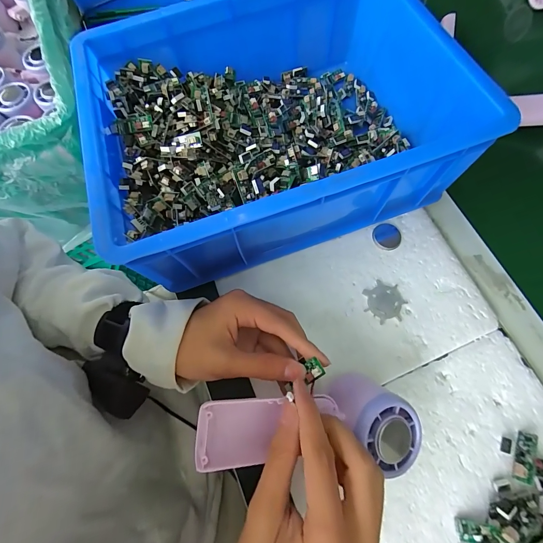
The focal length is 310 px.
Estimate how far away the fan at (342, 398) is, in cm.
23.6
